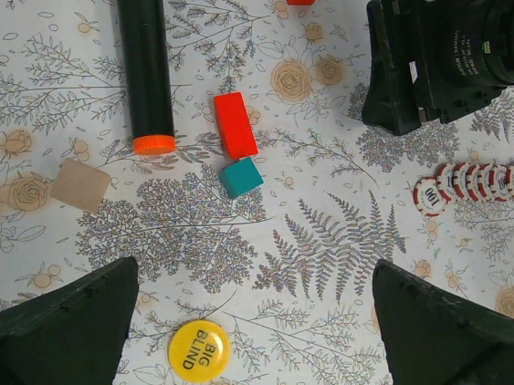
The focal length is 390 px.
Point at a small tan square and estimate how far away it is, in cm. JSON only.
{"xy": [82, 184], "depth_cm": 28.1}
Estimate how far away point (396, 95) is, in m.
0.294
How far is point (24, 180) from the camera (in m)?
0.295
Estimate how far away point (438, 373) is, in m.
0.093
